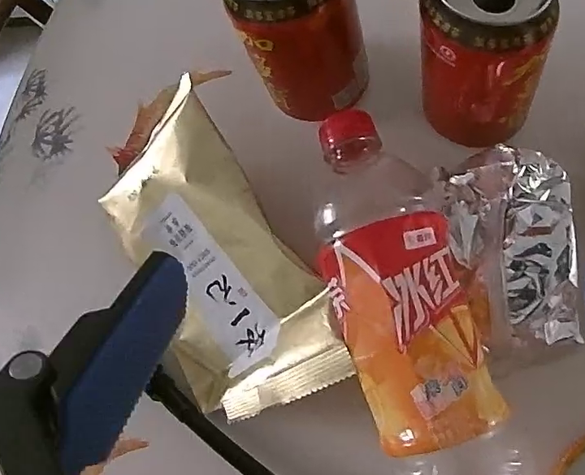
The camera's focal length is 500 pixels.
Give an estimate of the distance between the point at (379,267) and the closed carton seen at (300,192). Not in the image.
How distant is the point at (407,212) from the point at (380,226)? 1.5 cm.
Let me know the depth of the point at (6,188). 36.2 cm.
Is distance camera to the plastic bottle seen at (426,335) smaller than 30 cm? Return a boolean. True
